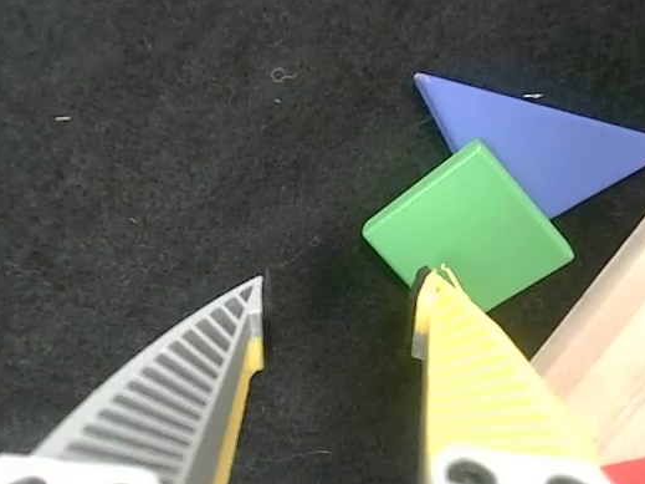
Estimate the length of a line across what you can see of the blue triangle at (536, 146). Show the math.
Actual span: about 2.0 cm
Edges: (525, 189), (547, 108)
Apparent span = sqrt((547 - 525)^2 + (189 - 108)^2) = 84 px
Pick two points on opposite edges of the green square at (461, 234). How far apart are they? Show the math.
Actual span: about 3.7 cm
Edges: (418, 183), (512, 295)
Apparent span = sqrt((512 - 418)^2 + (295 - 183)^2) = 146 px
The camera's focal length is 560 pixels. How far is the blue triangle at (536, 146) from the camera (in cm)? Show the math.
Depth = focal length * actual span / apparent span = 560 * 2.0 / 84 = 13.3 cm
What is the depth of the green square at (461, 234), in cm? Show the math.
Depth = focal length * actual span / apparent span = 560 * 3.7 / 146 = 14.2 cm
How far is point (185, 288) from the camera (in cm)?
14.7
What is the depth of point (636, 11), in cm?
13.8
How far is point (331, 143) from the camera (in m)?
0.14
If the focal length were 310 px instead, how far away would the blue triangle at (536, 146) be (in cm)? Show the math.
Depth = focal length * actual span / apparent span = 310 * 2.0 / 84 = 7.4 cm
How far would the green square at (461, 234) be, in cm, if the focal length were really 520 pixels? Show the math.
Depth = focal length * actual span / apparent span = 520 * 3.7 / 146 = 13.2 cm
